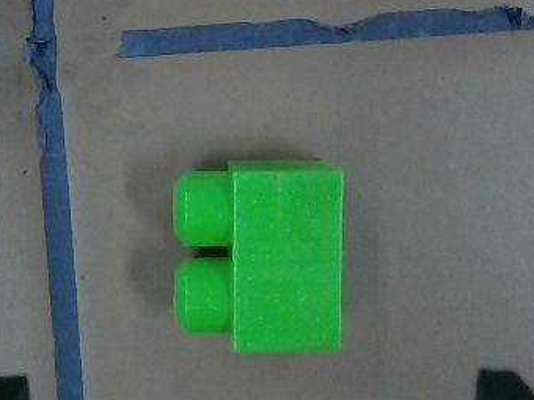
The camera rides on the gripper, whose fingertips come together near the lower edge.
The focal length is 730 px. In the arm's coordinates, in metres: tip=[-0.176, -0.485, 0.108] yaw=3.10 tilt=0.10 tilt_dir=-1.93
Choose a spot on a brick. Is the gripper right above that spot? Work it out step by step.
Brick: pixel (263, 256)
Spot straight below the gripper: (222, 292)
Offset right in the picture: about 0.013 m
Offset up in the picture: about 0.013 m
Picture right, in the arm's axes = (cos(yaw), sin(yaw)) = (cos(3.10), sin(3.10)) = (-0.999, 0.042)
Picture up, in the arm's axes = (-sin(yaw), cos(yaw)) = (-0.042, -0.999)
Move = offset right * picture right + offset up * picture up = 0.013 * (-0.999, 0.042) + 0.013 * (-0.042, -0.999) = (-0.014, -0.012) m
New position = tip + move = (-0.176, -0.485) + (-0.014, -0.012) = (-0.190, -0.497) m
Length of the move = sqrt((-0.014)^2 + (-0.012)^2) = 0.018 m
Lined up (within 0.02 m)? 0.018 < 0.02, so yes
